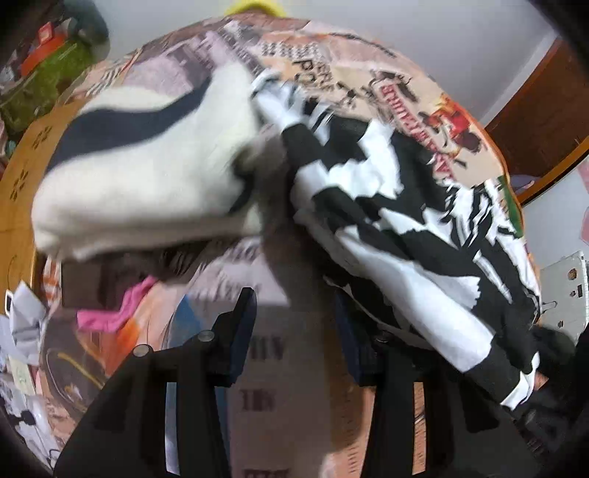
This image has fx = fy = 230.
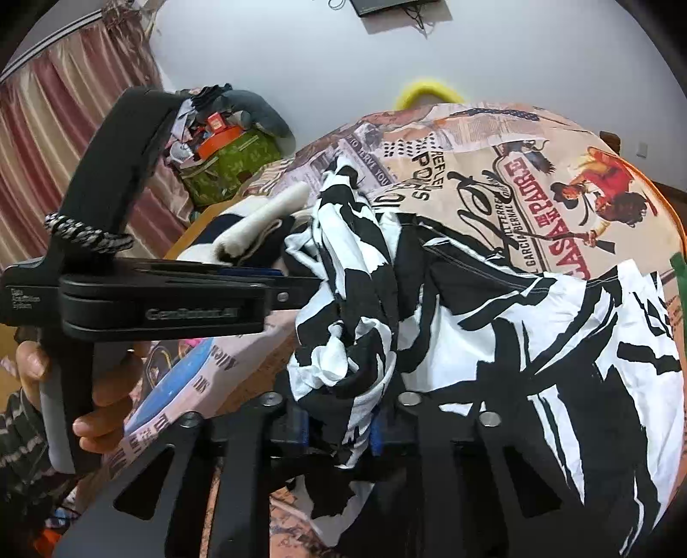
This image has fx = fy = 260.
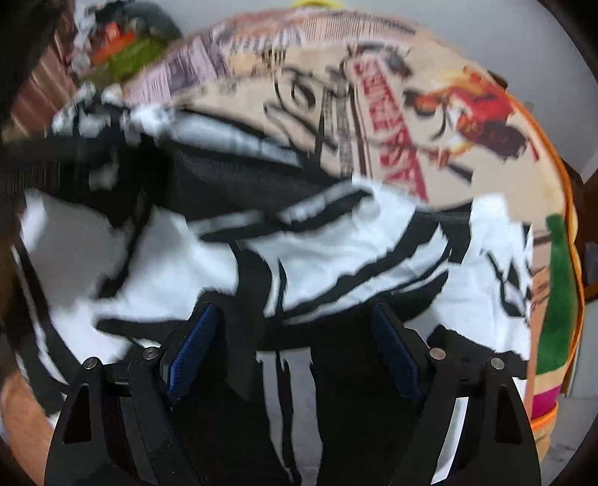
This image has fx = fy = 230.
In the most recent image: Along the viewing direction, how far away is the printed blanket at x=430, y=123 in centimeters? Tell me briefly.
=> The depth is 19.5 cm.
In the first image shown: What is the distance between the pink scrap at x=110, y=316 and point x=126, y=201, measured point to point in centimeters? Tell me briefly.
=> I get 13.9 cm.
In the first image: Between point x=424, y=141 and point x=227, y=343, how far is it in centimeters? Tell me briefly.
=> 43.8 cm or so.
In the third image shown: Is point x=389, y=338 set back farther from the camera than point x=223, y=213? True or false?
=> False
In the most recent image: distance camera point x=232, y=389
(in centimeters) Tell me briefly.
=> Somewhere near 9.9 cm.
